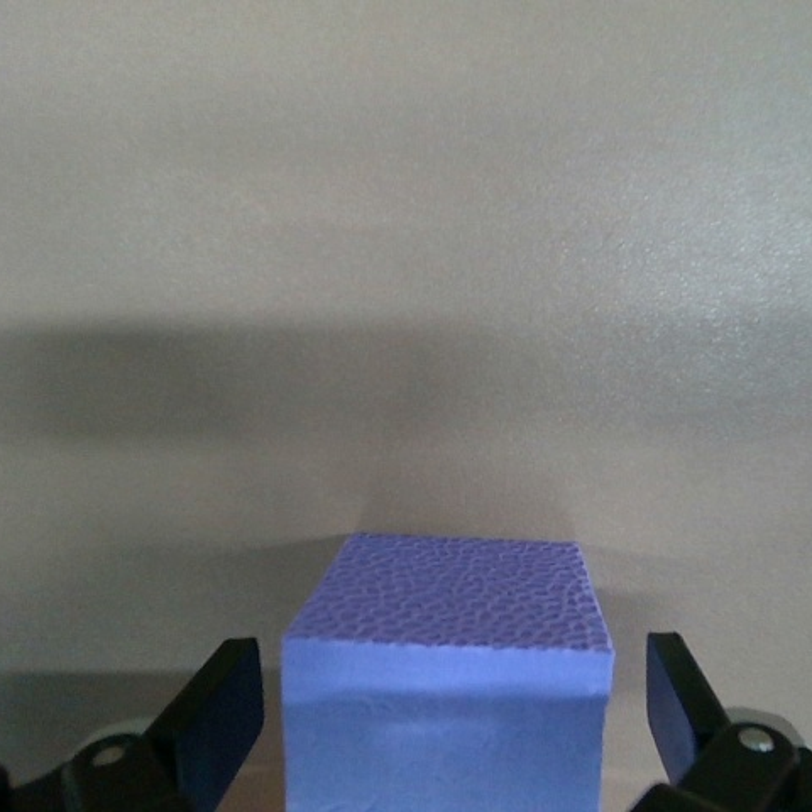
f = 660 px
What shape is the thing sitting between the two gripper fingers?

It is a box-like block with flat faces and straight edges.

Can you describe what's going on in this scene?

A bluish-purple block with a textured top sits on a plain grey surface, between two black gripper fingers at the bottom of the view. Soft shadows stretch across the surface, and a patch of light shines on the right side.

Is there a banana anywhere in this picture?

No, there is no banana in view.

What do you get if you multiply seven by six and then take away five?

Thirty-seven.

